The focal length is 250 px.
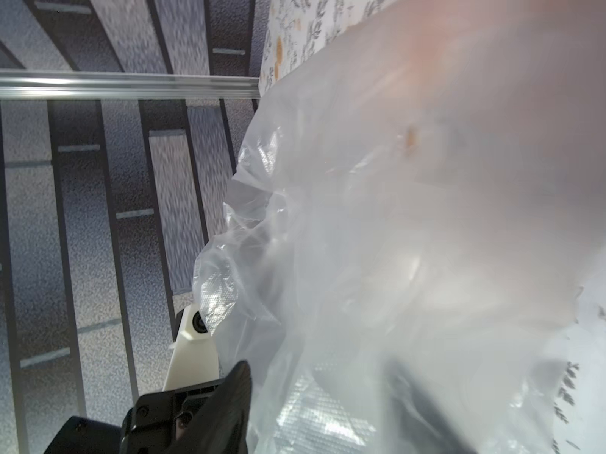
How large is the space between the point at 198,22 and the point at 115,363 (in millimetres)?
663

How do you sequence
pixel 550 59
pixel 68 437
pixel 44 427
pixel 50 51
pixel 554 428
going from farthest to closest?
pixel 50 51 > pixel 44 427 > pixel 68 437 > pixel 554 428 > pixel 550 59

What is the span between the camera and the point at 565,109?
10.6cm

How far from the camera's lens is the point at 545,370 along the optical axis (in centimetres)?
12.8

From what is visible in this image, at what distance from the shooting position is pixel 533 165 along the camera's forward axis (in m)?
0.12

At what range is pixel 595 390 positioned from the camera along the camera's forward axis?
0.11 meters

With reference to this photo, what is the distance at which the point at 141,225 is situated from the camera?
1.908 feet

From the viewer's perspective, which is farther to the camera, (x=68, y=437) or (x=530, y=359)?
(x=68, y=437)

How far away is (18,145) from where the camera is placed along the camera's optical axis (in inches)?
21.73

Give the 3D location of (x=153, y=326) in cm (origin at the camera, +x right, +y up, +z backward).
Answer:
(-31.5, -19.7, -55.4)

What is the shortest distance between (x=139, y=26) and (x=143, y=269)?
0.46 m

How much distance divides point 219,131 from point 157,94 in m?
0.16

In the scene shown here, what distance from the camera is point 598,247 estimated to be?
0.10 m

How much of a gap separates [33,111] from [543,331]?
87.0cm

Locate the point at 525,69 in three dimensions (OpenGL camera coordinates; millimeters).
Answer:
(108, 71, -117)

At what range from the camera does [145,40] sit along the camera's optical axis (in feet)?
1.80

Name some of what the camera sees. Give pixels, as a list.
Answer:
- film (420, 235)

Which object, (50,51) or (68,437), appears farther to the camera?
(50,51)
